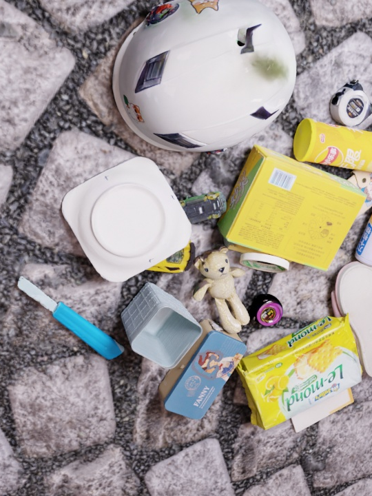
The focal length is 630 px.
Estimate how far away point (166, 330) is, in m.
0.990
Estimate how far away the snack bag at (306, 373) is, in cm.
120.1
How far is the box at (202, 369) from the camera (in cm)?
113.6
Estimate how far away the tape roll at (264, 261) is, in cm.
109.5
